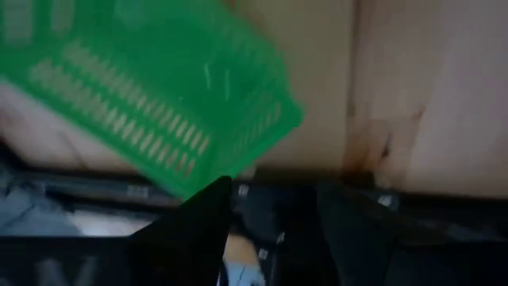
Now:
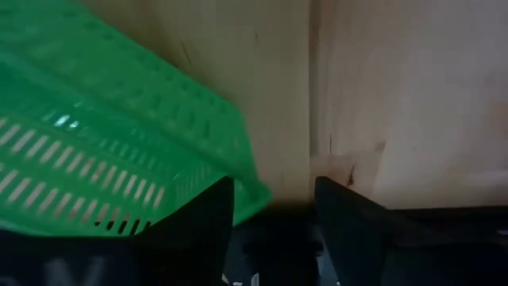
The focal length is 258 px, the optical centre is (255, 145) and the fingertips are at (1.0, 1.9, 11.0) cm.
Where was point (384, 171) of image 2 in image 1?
[421, 145]
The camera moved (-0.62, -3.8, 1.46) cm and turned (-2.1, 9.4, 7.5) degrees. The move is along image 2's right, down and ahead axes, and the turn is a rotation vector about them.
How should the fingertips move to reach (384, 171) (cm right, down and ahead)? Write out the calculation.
In image 1: (421, 145)
Lens distortion: small
With the camera's turn undone = (421, 145) rotated by (2.1, -9.4, -7.5) degrees = (365, 119)
Disparity in y = 119 - 171 = -52 px
Pixels from centre = 119 - 145 = -26 px
Depth = (focal length * move down - pixels from centre * move ahead) / disparity = (258 * (-3.8) - (-26) * 1.46) / (-52) = (-980.4 - (-37.96)) / (-52) = -942.44 / (-52) = 18.1 cm
Right of the camera = (x - centre x) * depth / focal length = (384 - 255) * 18.1 / 258 = 9.1 cm
Down from the camera = (y - centre y) * depth / focal length = (171 - 145) * 18.1 / 258 = 1.8 cm
Offset = (right, down, depth) - fingertips = (9.1, 1.8, 18.1) - (1.0, 1.9, 11.0) = (8.1, -0.1, 7.1) cm
Between the fingers? no
